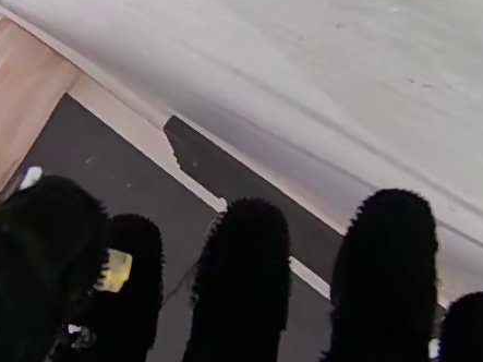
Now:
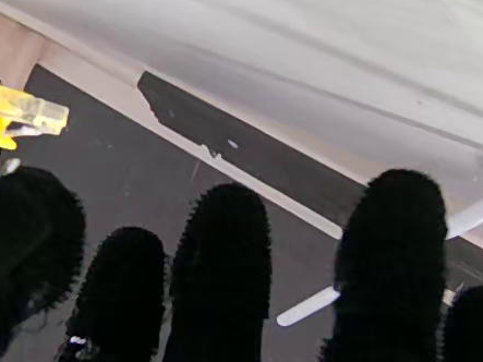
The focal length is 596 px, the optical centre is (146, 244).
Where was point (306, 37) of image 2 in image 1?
[345, 131]
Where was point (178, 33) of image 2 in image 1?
[213, 96]
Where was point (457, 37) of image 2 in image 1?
out of view
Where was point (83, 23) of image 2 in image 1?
[118, 65]
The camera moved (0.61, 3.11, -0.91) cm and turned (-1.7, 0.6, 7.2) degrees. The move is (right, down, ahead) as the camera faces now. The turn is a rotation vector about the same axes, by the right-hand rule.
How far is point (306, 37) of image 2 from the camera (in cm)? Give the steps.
Match in image 1: (345, 131)
Lens distortion: small
Without the rotation = (345, 131) rotated by (1.7, -0.6, -7.2) degrees = (323, 89)
Shift in y = 89 - 37 = 52 px
Pixels from centre = 89 - 244 = -155 px
Depth = (focal length · move down - pixels from centre · move ahead) / shift = (596 · 3.11 - (-155) · (-0.91)) / 52 = (1853.56 - 141.05) / 52 = 1712.51 / 52 = 32.9 cm
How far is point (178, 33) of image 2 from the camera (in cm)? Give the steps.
Match in image 1: (213, 96)
Lens distortion: small
Without the rotation = (213, 96) rotated by (1.7, -0.6, -7.2) degrees = (187, 70)
Shift in y = 70 - 33 = 37 px
Pixels from centre = 70 - 244 = -174 px
Depth = (focal length · move down - pixels from centre · move ahead) / shift = (596 · 3.11 - (-174) · (-0.91)) / 37 = (1853.56 - 158.34) / 37 = 1695.22 / 37 = 45.8 cm
